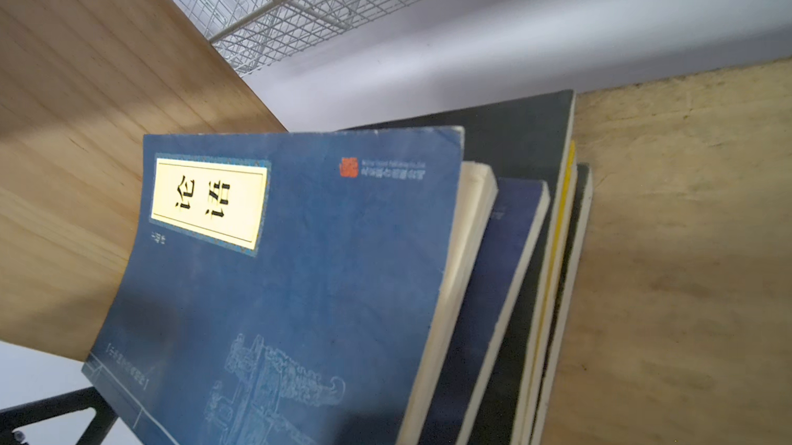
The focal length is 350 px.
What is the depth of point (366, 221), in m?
0.100
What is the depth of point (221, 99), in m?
0.237
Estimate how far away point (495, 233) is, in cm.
9.8
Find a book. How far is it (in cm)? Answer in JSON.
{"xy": [272, 344], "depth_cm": 11.6}
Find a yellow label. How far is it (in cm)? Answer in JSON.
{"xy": [206, 197], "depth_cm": 15.9}
